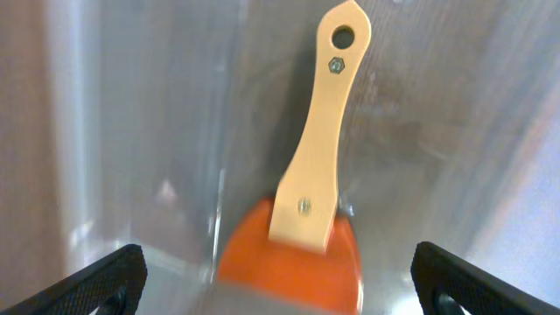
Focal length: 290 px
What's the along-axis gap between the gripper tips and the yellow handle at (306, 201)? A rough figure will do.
The yellow handle at (306, 201): 2 inches.
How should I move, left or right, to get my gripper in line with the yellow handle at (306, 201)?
Going by the photo, right.
